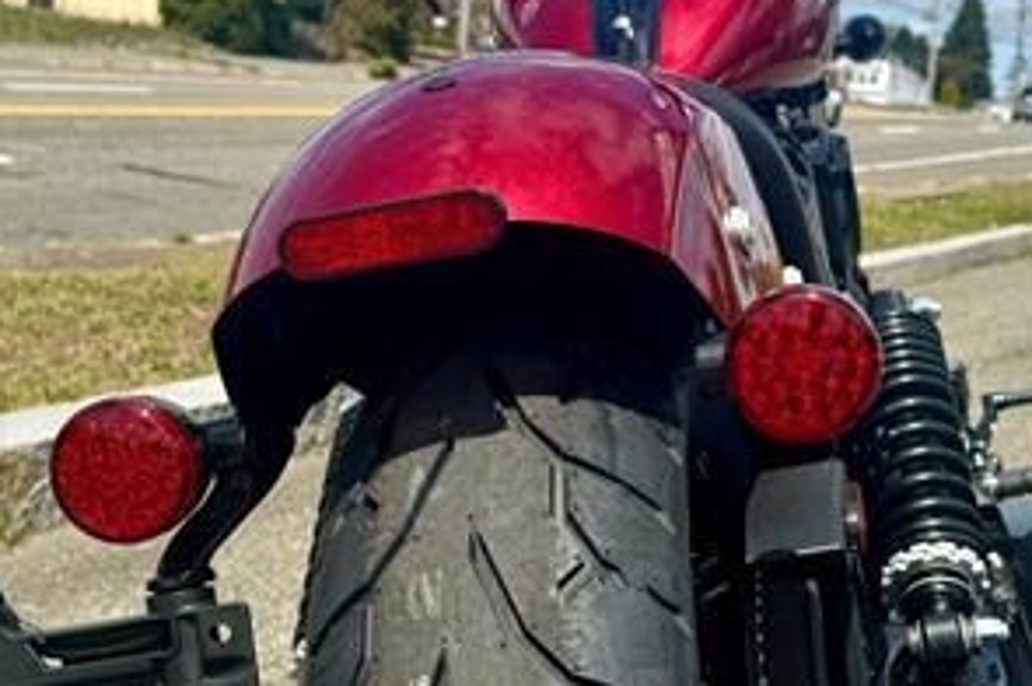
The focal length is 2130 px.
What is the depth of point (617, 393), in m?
0.955
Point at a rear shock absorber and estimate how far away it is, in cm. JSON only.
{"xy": [949, 579], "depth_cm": 112.5}
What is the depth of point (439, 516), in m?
0.911
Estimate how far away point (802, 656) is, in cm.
99.3
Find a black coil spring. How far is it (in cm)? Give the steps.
Location: (918, 442)
Edge pixels: (904, 306), (925, 540)
Apparent size = √((925 - 904)² + (540 - 306)²) = 235 px
Real size ≈ 14.0 cm
Distance from the camera = focal length × real size / apparent size = 2130 × 14.0 / 235 = 126.9 cm
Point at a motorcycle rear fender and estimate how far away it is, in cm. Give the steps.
Location: (543, 187)
Edge pixels: (229, 285), (732, 138)
Apparent size = √((732 - 229)² + (285 - 138)²) = 524 px
Real size ≈ 24.4 cm
Distance from the camera = focal length × real size / apparent size = 2130 × 24.4 / 524 = 99.2 cm
